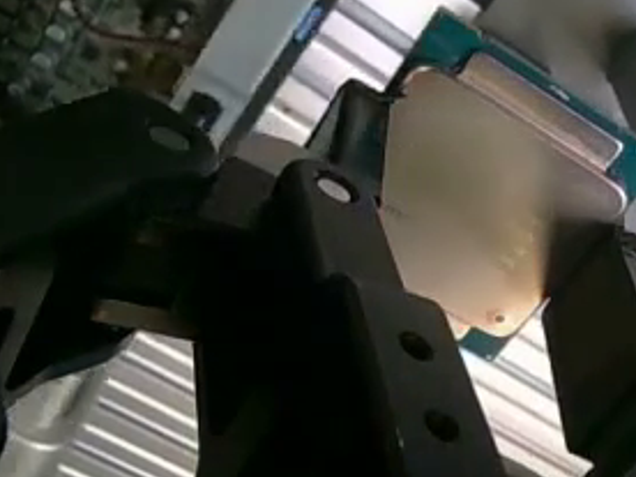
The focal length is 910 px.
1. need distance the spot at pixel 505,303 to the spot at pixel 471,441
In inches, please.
3.2 in.
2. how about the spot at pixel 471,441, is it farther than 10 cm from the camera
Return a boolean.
False
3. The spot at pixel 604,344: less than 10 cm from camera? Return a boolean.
False
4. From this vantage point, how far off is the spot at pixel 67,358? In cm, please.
10.0 cm.
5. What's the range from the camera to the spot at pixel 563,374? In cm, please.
14.0 cm.
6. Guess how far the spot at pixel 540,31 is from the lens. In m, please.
0.400 m.
